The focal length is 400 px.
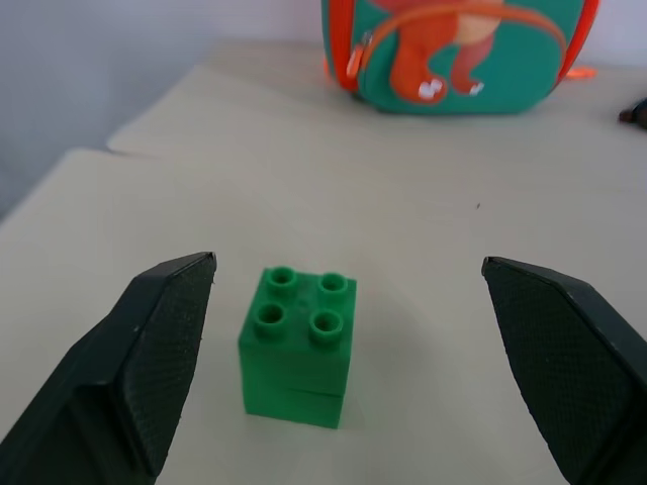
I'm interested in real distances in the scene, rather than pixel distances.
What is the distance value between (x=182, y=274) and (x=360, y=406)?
0.245 feet

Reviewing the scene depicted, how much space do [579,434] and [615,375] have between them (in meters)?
0.013

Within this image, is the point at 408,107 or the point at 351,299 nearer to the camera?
the point at 351,299

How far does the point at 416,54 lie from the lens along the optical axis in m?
0.320

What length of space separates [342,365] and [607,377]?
0.204ft

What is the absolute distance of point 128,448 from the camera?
62 mm

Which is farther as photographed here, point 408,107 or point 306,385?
point 408,107

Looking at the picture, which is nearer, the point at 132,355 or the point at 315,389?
the point at 132,355

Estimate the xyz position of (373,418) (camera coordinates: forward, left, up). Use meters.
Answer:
(0.120, -0.015, -0.053)

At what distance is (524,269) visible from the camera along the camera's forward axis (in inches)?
3.42

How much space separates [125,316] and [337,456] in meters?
0.077

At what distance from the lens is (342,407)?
125 mm

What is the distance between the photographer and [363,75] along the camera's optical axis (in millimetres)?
349

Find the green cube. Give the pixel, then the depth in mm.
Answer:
(298, 347), 109 mm

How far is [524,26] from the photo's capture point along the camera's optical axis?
1.015 feet

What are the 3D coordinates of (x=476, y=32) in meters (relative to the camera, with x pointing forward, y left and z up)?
(0.307, -0.119, 0.164)

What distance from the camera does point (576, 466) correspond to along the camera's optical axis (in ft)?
0.216

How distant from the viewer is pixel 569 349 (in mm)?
69
